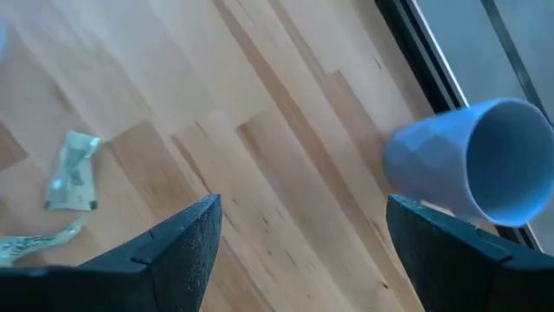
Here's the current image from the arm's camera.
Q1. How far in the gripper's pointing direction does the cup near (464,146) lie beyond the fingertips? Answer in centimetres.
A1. 7.4 cm

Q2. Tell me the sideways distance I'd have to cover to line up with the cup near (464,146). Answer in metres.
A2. 0.108 m right

